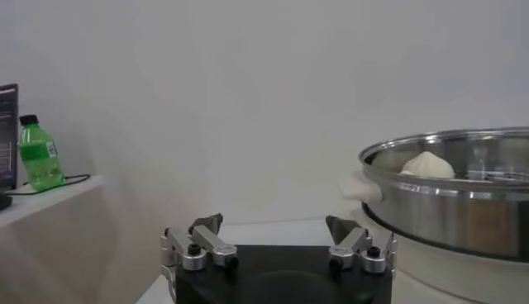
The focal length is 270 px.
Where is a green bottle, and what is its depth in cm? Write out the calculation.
Pixel: (38, 154)
Opposite edges: (26, 115), (49, 187)
Span in the image = √((49 - 26)² + (187 - 115)²) = 76 px
Physical span ≈ 16.6 cm
Depth = focal length · physical span / span in the image = 270 · 16.6 / 76 = 59.0 cm
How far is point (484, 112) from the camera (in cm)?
59.0
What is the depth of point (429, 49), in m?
0.586
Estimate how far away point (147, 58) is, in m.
0.704
